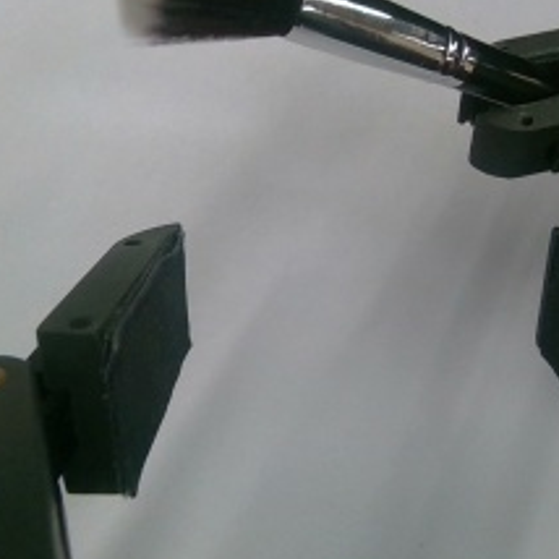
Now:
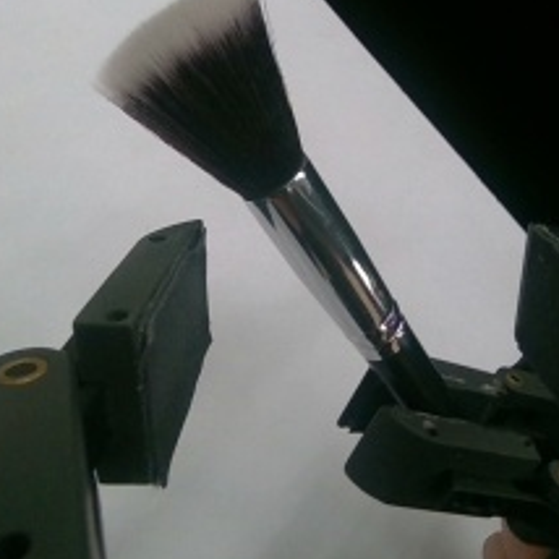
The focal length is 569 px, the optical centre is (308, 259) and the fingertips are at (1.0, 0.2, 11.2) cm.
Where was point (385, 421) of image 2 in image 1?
[484, 124]
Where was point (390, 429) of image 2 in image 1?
[490, 130]
